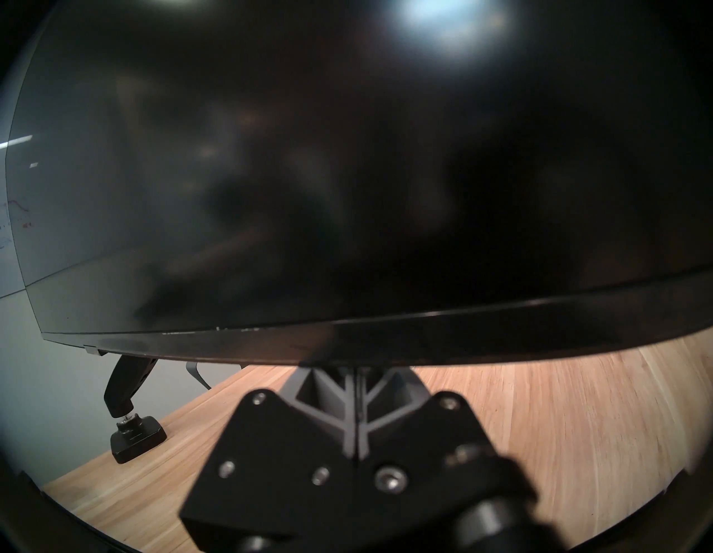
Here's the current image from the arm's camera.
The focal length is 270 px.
Q1. what's the real distance pixel (x=292, y=269) to pixel (x=123, y=392)
Answer in a sentence.
A1. They're about 20.9 in apart.

Q2. What's the straight distance from pixel (x=346, y=105) over to pixel (x=180, y=399)? Answer in a sentence.
A2. The distance is about 76.5 in.

Q3. I need to know which of pixel (x=152, y=411) and pixel (x=346, y=105) is farther from the camera. Answer in a sentence.
A3. That would be pixel (x=152, y=411).

Q4. Distance from camera to pixel (x=180, y=399) minus distance to pixel (x=295, y=395): what is it? Answer in a sentence.
A4. The gap is 55.5 in.

Q5. Could you check if pixel (x=317, y=356) is closer to the camera than 6 in?
A5. Yes

Q6. Quick one: pixel (x=292, y=269) or pixel (x=123, y=392), which is farther out from the camera? Tell me briefly.
A6. Pixel (x=123, y=392), by depth.

Q7. I'd like to know the distance between pixel (x=152, y=411) and pixel (x=317, y=356). Tell me briefly.
A7. Estimated: 77.6 in.

